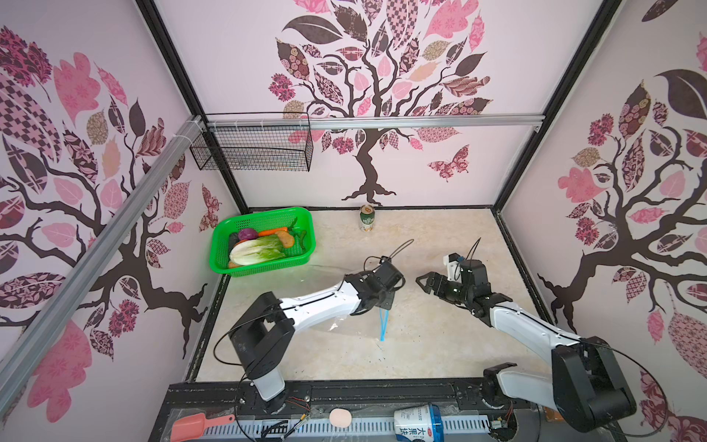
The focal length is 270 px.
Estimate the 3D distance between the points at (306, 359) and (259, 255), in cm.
38.6
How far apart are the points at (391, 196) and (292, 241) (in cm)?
49.3
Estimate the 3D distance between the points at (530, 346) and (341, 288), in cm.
39.6
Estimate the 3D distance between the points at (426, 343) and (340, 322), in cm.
28.7
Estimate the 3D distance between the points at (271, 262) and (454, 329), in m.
0.674
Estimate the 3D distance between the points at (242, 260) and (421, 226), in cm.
73.4
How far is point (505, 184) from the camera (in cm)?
117.3
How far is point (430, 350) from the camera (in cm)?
84.9
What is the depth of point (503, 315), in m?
0.590
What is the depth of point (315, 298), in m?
0.527
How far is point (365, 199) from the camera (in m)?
1.247
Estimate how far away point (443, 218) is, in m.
1.203
